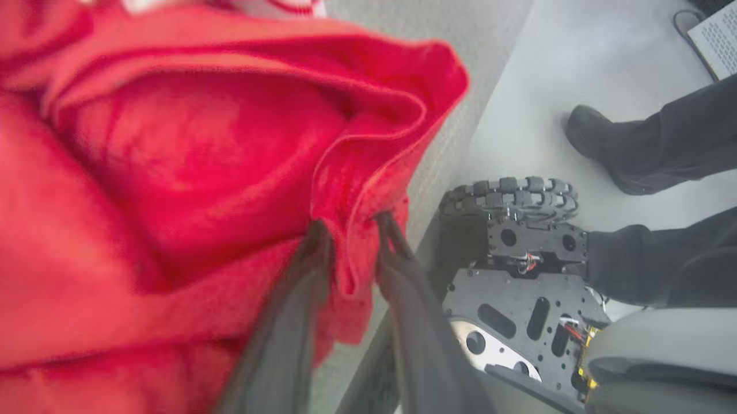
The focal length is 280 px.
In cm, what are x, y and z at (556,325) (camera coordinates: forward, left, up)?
(42.6, -29.2, -19.7)

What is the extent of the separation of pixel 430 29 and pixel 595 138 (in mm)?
637

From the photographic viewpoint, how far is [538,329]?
0.42 meters

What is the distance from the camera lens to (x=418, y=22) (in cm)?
17.9

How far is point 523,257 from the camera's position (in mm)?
412

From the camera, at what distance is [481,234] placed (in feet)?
1.35

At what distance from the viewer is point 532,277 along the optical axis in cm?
44.5

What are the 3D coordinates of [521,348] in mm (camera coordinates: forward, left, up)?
(393, -219, -214)

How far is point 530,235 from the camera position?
423 millimetres

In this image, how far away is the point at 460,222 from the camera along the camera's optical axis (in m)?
0.45

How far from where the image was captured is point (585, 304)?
0.46 metres

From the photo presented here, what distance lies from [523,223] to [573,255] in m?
0.11

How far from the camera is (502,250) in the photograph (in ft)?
1.32

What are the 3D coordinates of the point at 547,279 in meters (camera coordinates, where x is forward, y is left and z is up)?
(0.452, -0.293, -0.132)

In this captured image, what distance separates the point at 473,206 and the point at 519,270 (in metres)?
0.13
